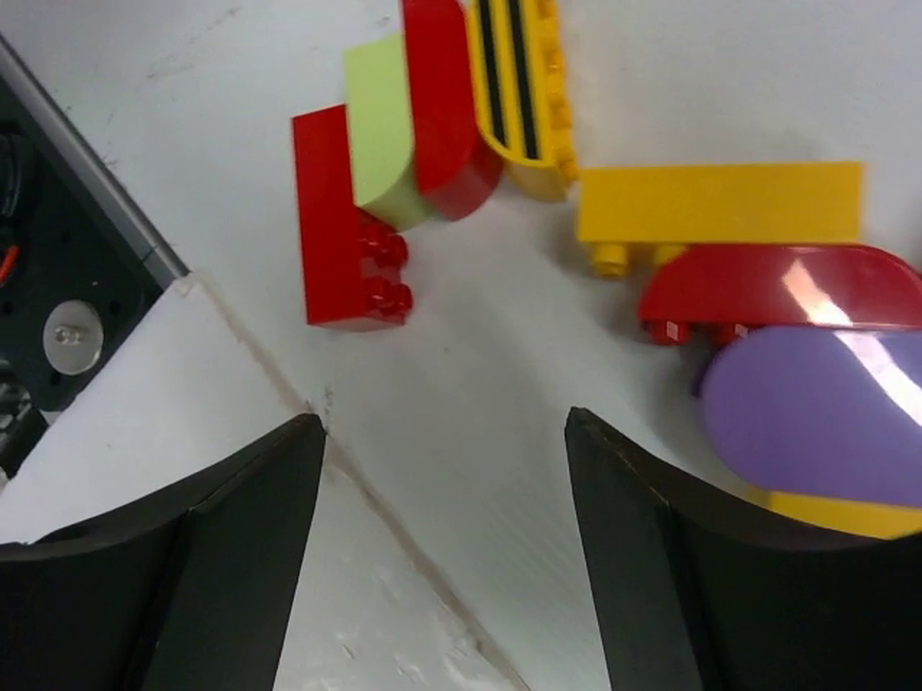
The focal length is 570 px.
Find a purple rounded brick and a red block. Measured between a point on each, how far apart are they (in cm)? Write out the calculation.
Purple rounded brick: pixel (811, 409), depth ≈ 12.6 cm
Red block: pixel (353, 255), depth ≈ 16.4 cm
Gap in the image plane ≈ 11.7 cm
Depth gap = 16.4 - 12.6 = 3.8 cm
Total distance = √(gap in the image plane² + depth gap²) = √(11.7² + 3.8²) = 12.3 cm
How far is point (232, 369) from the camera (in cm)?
20.7
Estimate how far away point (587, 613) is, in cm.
16.8
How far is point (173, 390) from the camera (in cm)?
21.4
